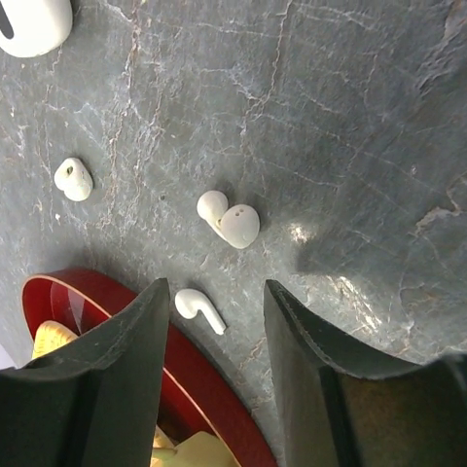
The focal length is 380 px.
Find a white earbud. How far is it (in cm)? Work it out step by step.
Position in the image: (190, 301)
Edge pixels: (175, 297), (221, 318)
Apparent span = √((221 − 175)² + (318 − 297)²) = 51 px
Real span ≈ 2.7 cm
Distance from the camera = focal length × real span / apparent span = 380 × 2.7 / 51 = 20.1 cm
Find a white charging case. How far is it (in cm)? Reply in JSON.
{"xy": [27, 28], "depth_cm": 15.9}
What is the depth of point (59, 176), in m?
0.23
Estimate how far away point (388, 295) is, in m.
0.13
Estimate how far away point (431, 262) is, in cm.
11.6
